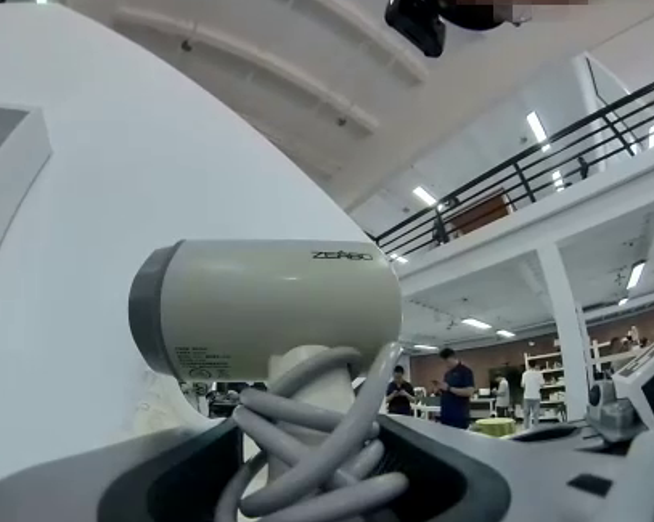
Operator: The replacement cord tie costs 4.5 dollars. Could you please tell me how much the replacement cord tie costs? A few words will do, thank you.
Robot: 4.5 dollars
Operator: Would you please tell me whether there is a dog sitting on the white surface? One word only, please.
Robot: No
Operator: From the camera, how far is the point at 527,265? Roughly is fine.
Robot: Approximately 2.6 meters
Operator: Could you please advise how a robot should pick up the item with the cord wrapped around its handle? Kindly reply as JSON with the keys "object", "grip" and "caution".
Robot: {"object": "hair dryer", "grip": "hold it gently but firmly around the barrel", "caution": "avoid pulling on or snagging the wrapped cord"}
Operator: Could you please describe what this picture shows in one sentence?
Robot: A pale hair dryer with a grey cord wound around its handle is seen close up by a white surface, with a large indoor space, a few people and an upper level with a black railing in the background.
